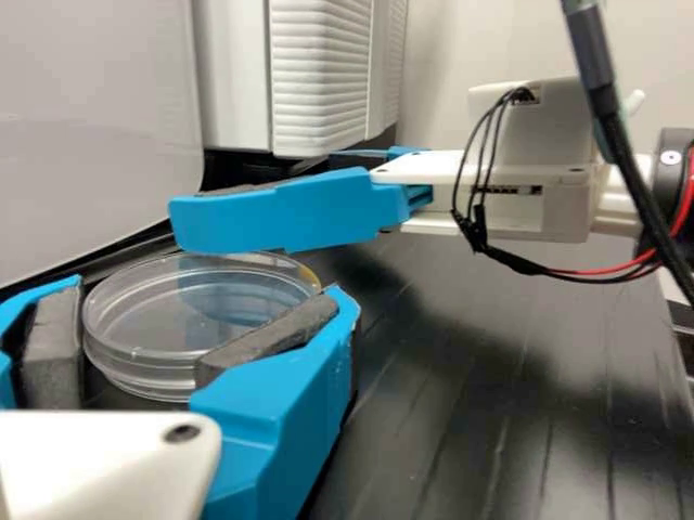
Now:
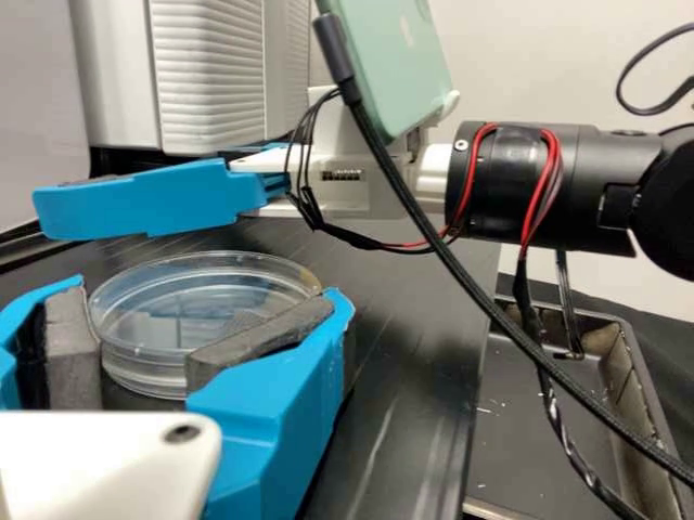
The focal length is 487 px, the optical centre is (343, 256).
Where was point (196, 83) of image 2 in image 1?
[311, 83]
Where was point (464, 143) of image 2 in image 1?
[676, 155]
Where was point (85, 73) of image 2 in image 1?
[200, 73]
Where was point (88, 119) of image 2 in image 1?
[200, 121]
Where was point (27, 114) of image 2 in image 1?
[150, 116]
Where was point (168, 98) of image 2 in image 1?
[282, 98]
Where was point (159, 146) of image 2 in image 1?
[270, 149]
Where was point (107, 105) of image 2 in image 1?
[220, 106]
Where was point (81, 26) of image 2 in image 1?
[199, 24]
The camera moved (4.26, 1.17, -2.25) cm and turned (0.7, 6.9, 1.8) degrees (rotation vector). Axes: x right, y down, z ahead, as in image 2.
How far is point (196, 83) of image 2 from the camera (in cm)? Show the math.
Match in image 1: (311, 83)
Lens distortion: small
Without the rotation = (311, 83) rotated by (-0.7, -6.9, -1.8) degrees = (246, 89)
Shift in x = 246 - 196 = 50 px
Pixels from centre = 246 - 343 = -97 px
Depth = (focal length * move right - pixels from centre * move ahead) / shift = (487 * 4.26 - (-97) * (-2.25)) / 50 = (2074.62 - 218.25) / 50 = 1856.37 / 50 = 37.1 cm
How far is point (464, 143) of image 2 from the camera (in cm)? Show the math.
Match in image 1: (676, 155)
Lens distortion: small
Without the rotation = (676, 155) rotated by (-0.7, -6.9, -1.8) degrees = (593, 159)
Shift in x = 593 - 464 = 129 px
Pixels from centre = 593 - 343 = 250 px
Depth = (focal length * move right - pixels from centre * move ahead) / shift = (487 * 4.26 - 250 * (-2.25)) / 129 = (2074.62 - (-562.5)) / 129 = 2637.12 / 129 = 20.4 cm
